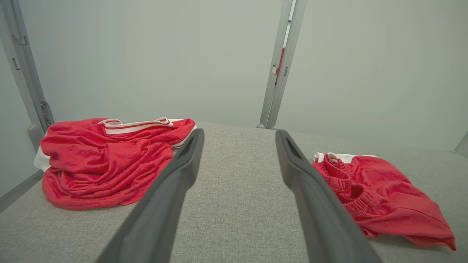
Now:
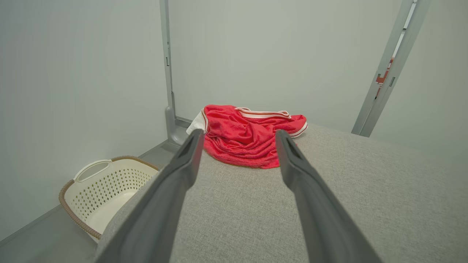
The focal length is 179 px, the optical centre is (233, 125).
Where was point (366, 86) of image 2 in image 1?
[264, 77]
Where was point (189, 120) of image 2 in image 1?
hidden
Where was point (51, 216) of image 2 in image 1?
out of view
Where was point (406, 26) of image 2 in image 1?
[290, 18]
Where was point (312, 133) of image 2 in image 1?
[206, 137]
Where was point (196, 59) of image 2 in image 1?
[73, 57]
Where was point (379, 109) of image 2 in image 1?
[279, 98]
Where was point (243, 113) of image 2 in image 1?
[106, 129]
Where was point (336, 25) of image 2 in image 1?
[227, 15]
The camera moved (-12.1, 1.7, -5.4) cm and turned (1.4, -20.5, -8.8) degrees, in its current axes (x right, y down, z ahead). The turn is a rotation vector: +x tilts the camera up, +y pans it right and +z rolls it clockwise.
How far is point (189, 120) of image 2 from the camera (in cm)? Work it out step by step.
Match in image 1: hidden, so can't triangulate
Depth by eye ≈ 109.6 cm
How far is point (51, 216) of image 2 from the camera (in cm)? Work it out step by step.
Match in image 1: out of view, so can't triangulate
Depth by eye ≈ 56.5 cm
